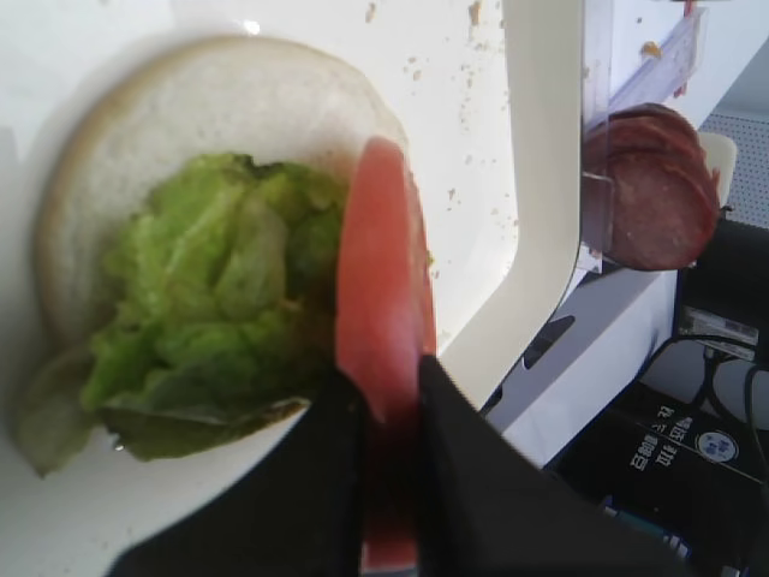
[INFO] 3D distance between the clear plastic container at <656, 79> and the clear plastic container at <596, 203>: 0.121 metres.
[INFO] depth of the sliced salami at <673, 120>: 0.239 metres.
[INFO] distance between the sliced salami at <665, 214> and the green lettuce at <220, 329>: 0.192 metres.
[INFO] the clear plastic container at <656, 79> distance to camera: 0.321 metres.
